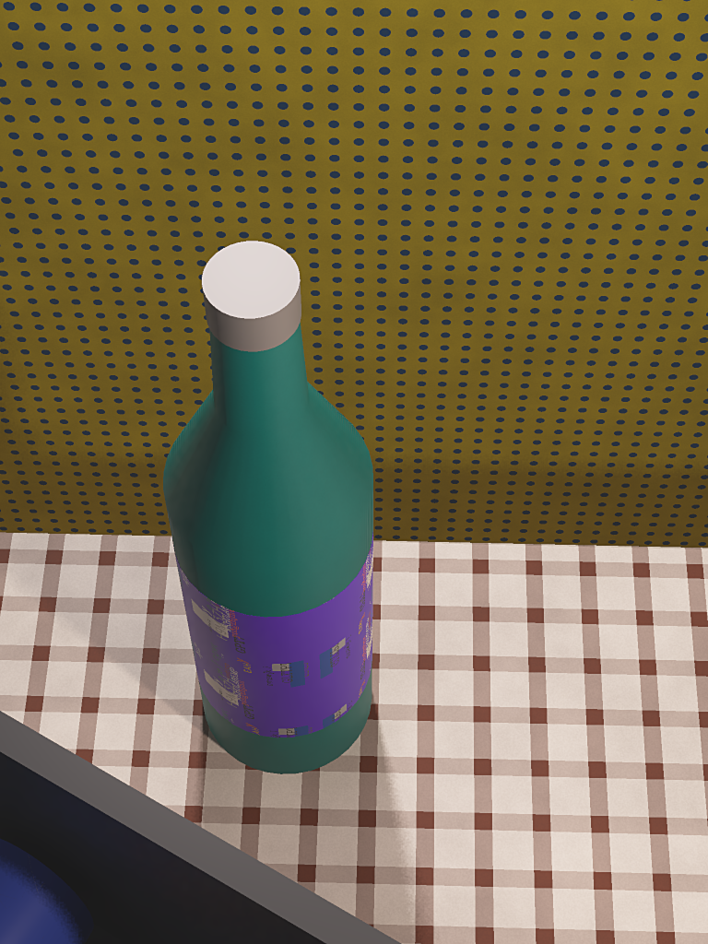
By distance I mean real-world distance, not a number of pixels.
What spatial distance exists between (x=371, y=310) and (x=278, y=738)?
0.472 m

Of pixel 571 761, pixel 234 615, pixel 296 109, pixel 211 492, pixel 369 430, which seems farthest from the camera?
pixel 369 430

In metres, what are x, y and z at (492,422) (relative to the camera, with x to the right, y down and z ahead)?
(0.100, -0.035, 1.268)

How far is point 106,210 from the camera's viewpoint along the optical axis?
108.1 cm

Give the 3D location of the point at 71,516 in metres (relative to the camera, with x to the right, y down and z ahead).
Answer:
(-0.224, 0.035, 1.398)

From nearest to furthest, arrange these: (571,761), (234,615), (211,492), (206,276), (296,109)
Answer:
(206,276), (211,492), (234,615), (571,761), (296,109)

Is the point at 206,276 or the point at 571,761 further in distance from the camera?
the point at 571,761

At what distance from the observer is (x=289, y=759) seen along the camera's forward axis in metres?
0.761

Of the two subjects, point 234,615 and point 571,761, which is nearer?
point 234,615

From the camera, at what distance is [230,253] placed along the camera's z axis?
0.545 metres

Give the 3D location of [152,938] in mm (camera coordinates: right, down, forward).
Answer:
(-80, 185, 699)

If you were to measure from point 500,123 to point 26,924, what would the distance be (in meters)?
0.551

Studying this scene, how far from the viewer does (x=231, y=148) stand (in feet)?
3.383

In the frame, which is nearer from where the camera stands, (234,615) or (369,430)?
(234,615)

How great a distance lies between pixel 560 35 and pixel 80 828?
0.528 m

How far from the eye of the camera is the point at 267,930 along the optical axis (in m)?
0.591

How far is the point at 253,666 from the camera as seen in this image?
2.249 ft

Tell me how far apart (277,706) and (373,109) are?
41.6 cm

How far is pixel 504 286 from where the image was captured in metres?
1.134

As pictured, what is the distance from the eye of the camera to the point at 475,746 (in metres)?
0.782

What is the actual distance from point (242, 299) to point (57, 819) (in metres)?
0.212

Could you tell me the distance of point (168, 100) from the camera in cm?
99.9

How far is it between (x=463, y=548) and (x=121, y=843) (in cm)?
27.9
